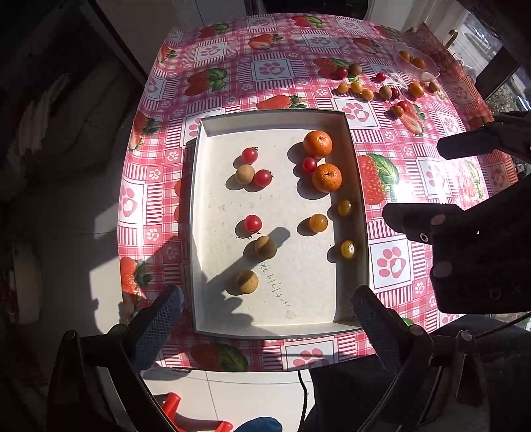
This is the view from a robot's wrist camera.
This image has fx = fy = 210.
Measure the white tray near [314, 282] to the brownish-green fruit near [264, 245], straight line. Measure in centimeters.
8.1 centimeters
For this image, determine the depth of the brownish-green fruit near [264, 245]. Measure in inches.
9.4 inches
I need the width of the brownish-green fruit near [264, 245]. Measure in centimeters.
2.5 centimeters
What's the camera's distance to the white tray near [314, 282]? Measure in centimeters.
24.9 centimeters
